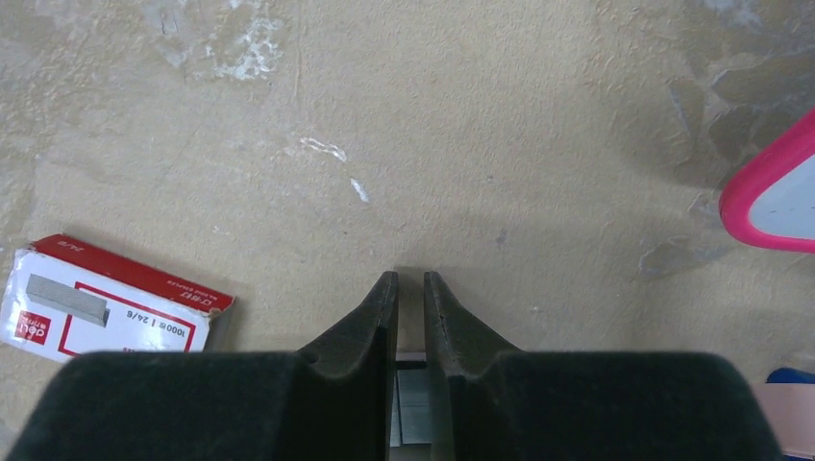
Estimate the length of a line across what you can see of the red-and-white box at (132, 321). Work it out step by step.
Real span ≈ 6.8 cm
Edge pixels: (8, 280), (203, 345)
Span in pixels = √((203 − 8)² + (345 − 280)²) = 206 px
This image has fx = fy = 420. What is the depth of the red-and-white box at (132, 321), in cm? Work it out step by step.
Depth = focal length × real span ÷ span in pixels = 420 × 6.8 ÷ 206 = 13.9 cm
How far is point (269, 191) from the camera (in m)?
0.15
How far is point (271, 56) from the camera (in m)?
0.14
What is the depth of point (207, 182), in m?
0.15
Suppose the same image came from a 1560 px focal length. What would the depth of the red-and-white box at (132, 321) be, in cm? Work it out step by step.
Depth = focal length × real span ÷ span in pixels = 1560 × 6.8 ÷ 206 = 51.5 cm
